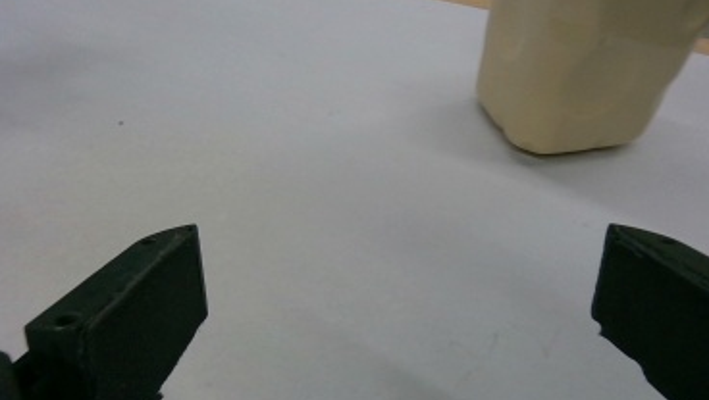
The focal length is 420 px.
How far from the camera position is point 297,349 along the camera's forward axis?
0.513 feet

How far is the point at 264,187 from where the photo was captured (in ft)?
0.733

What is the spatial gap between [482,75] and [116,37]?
0.317 metres

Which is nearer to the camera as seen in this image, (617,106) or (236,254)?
(236,254)

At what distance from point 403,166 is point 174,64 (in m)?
0.213

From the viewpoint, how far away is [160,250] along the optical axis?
79 millimetres

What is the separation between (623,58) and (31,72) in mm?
398

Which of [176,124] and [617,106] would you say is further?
[176,124]

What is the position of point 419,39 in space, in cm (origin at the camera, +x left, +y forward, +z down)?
(-5.4, 35.2, -13.4)

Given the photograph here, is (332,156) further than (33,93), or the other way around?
(33,93)

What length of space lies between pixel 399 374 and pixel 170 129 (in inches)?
8.08

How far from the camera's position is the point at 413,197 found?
21.5 centimetres

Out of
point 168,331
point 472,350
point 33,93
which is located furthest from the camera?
point 33,93

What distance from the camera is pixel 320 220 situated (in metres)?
0.204

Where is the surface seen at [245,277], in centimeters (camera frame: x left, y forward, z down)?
(4.7, 18.1, 3.4)

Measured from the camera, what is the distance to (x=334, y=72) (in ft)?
1.034

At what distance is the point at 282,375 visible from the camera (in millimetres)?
149

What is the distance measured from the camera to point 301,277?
0.591ft

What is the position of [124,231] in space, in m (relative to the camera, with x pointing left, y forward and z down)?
(0.111, 0.202, 0.015)

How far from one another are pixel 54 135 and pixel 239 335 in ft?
0.655

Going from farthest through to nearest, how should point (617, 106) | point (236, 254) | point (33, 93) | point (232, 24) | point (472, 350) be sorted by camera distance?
point (232, 24)
point (33, 93)
point (617, 106)
point (236, 254)
point (472, 350)

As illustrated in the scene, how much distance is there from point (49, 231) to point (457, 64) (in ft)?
0.919

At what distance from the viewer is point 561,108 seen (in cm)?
20.7
